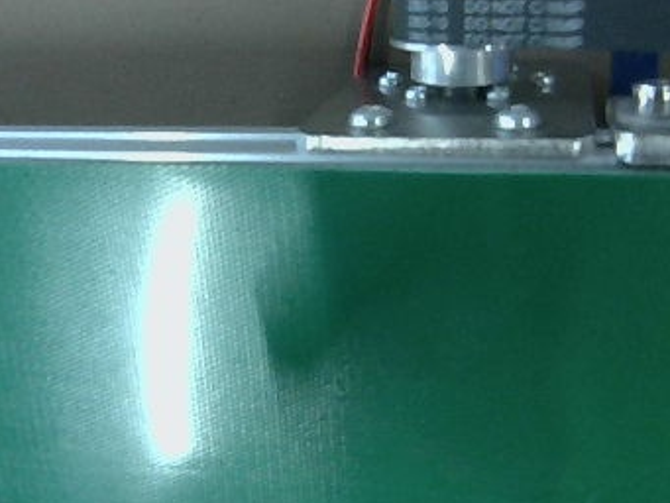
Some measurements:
Q: How much further from the lens than pixel (311, 197) is pixel (0, 384) in m?
A: ~0.028 m
Q: Give me the depth of pixel (232, 160). (Unit: m)
A: ~0.156 m
Q: What's the z-distance of pixel (179, 12) from the camera in m?
A: ~0.220 m
Q: How far is pixel (590, 376) from where the picture was taken in m?
A: ~0.156 m
Q: Distance of pixel (612, 405) from the lens in m?
A: ~0.157 m
Q: Could you estimate how far pixel (22, 470) is from the camera in m?
A: ~0.189 m
Q: Length of the straight line joining pixel (232, 160) and pixel (590, 376) in m?
A: ~0.071 m
